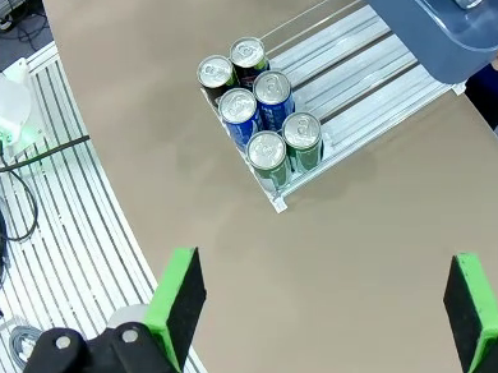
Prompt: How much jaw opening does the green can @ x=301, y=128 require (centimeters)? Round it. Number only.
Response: 4

